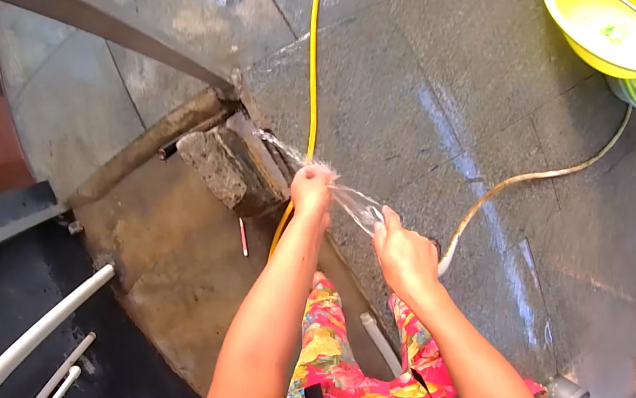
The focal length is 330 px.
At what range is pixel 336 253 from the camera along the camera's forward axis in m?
1.15

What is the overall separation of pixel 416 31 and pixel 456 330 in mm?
1005

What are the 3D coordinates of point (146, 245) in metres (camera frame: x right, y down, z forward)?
(-0.643, 0.167, 1.119)

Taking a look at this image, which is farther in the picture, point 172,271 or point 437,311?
point 172,271

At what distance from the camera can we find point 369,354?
1.25 meters

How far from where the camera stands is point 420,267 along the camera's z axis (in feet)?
1.34

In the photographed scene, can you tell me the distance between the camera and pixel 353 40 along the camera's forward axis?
39.94 inches

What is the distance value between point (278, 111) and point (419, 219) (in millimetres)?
606

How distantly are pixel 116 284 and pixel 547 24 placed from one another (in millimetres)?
2059

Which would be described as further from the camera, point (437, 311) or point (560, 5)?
point (560, 5)

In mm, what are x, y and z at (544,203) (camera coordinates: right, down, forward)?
(939, 14, 1149)

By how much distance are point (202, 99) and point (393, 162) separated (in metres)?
0.67

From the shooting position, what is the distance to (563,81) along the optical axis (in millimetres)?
1051

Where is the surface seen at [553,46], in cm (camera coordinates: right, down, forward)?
(96.2, -64.6, 101.5)

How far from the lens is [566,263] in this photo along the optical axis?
1.21 m

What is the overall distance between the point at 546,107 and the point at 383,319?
107.3 centimetres

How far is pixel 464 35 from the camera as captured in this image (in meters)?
1.01

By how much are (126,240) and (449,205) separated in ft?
3.96

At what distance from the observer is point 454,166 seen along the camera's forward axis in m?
1.11

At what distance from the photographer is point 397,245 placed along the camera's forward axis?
425 millimetres

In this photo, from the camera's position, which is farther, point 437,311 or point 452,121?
point 452,121
